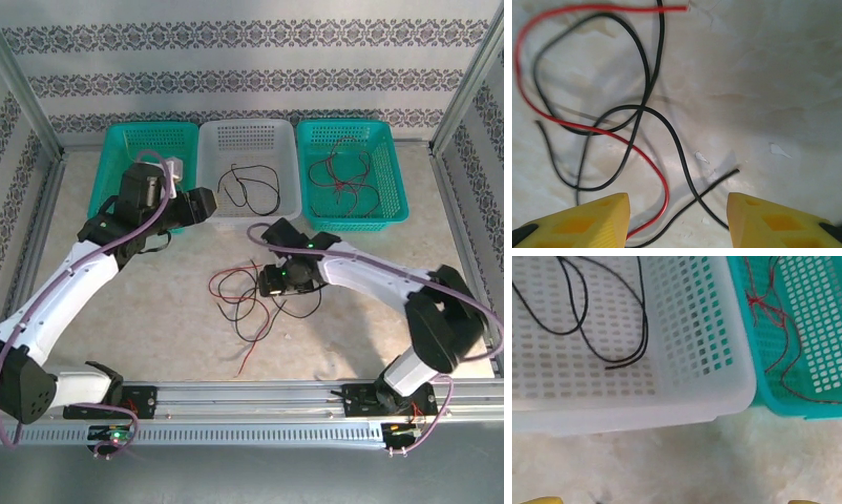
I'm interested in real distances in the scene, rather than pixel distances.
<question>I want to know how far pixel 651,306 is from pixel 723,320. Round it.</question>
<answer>0.10 metres</answer>
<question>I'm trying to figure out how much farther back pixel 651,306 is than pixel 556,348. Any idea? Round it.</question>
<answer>0.08 metres</answer>
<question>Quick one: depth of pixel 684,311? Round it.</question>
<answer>0.42 metres</answer>
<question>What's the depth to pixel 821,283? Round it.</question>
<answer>0.59 metres</answer>
